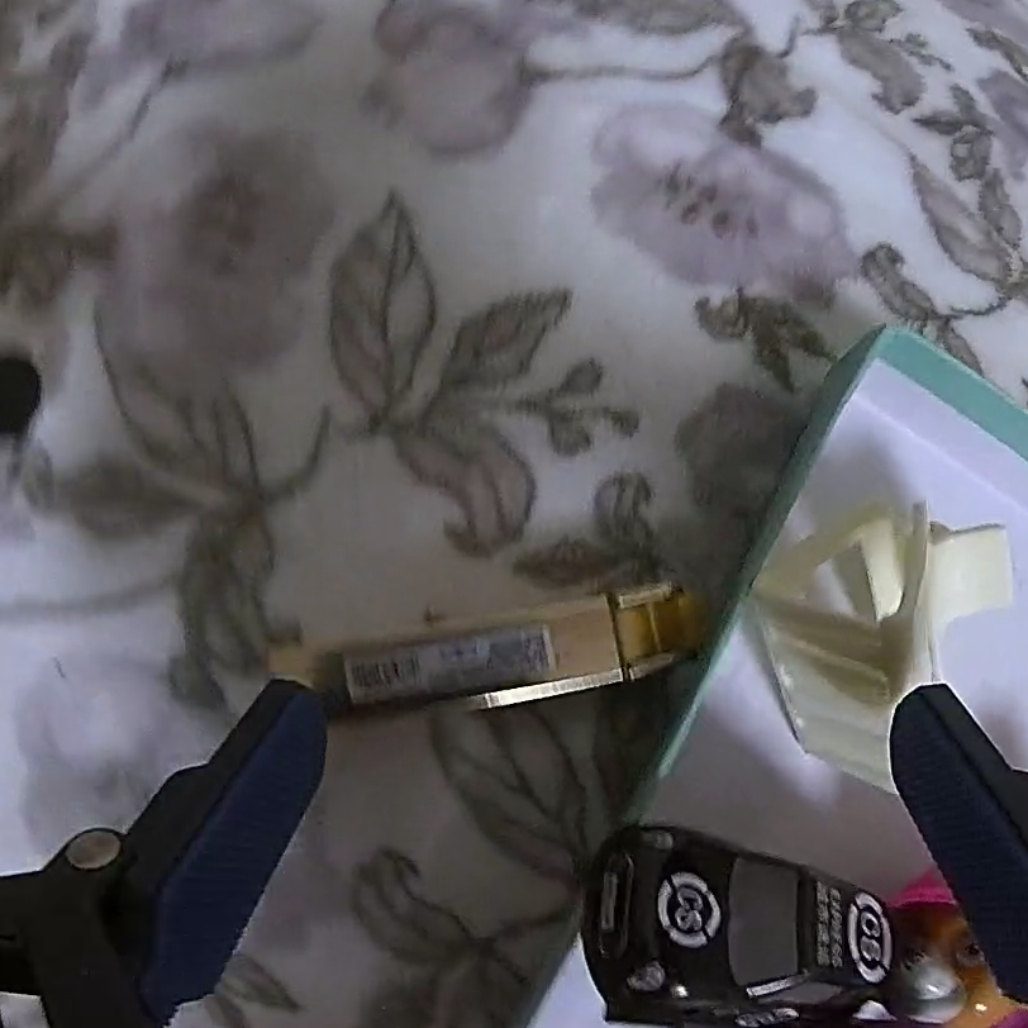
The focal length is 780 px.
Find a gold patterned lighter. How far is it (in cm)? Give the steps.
Location: (613, 638)
Edge pixels: (484, 618), (499, 706)
Apparent span = √((499 - 484)² + (706 - 618)²) = 89 px
Real span ≈ 1.6 cm
Distance = focal length · real span / apparent span = 780 · 1.6 / 89 = 14.0 cm
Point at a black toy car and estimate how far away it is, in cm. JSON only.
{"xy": [698, 929], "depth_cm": 10.4}
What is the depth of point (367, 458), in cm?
16.0
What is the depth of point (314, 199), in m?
0.17
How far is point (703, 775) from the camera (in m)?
0.16
